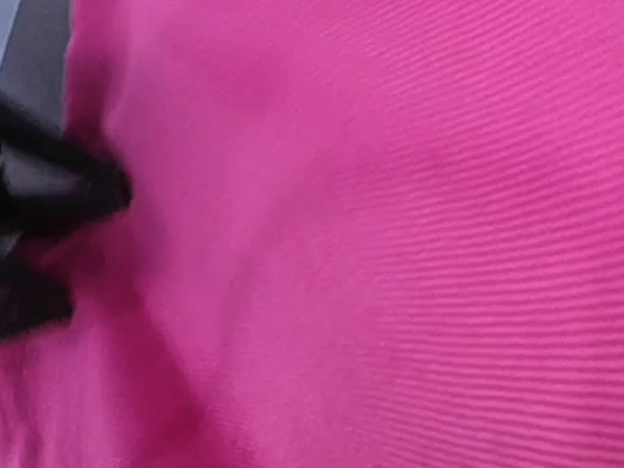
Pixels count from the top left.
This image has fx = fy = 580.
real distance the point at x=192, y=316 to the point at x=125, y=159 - 6.6cm.
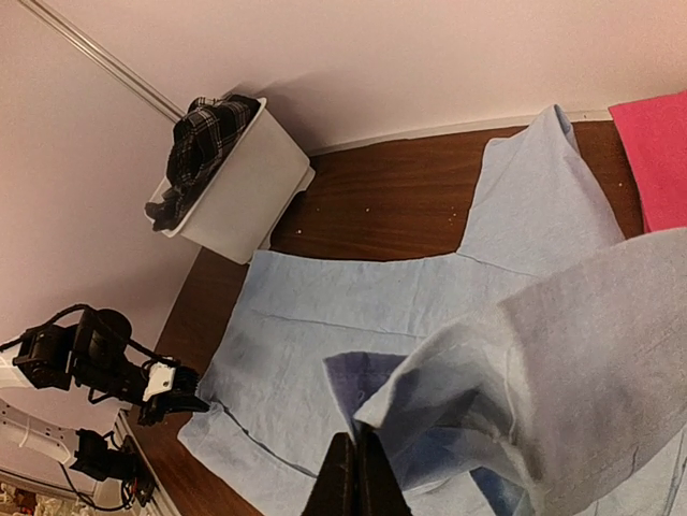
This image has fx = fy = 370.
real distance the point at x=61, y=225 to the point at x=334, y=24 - 69.8cm.
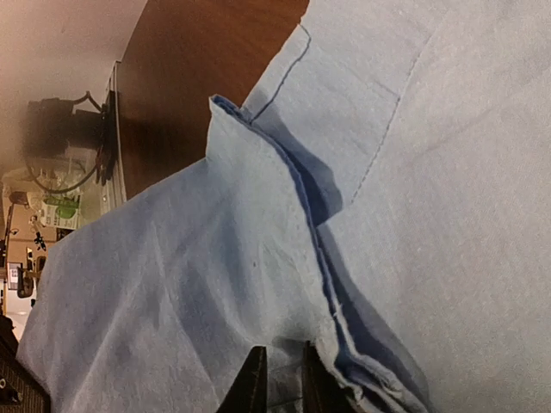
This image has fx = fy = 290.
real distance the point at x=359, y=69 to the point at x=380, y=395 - 10.8cm.
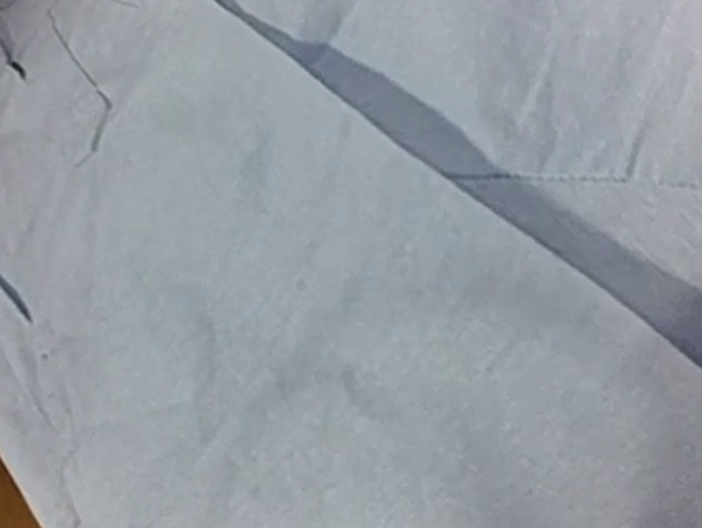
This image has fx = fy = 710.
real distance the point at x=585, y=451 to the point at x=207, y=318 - 11.1cm.
